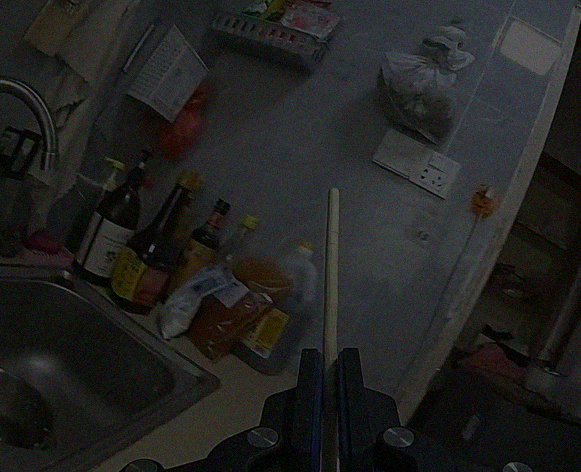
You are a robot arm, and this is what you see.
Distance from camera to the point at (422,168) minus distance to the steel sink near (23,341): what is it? 253 mm
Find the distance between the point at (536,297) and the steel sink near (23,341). 2247 mm
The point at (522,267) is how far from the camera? 1892 mm
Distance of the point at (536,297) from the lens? 1836 mm
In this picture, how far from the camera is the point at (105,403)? 526 mm
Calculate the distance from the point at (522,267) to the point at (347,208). 1628 mm
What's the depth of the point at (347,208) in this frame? 785 mm
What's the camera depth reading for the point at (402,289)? 747 mm
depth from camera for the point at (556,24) 738 mm
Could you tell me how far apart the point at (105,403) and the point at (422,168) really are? 729 mm
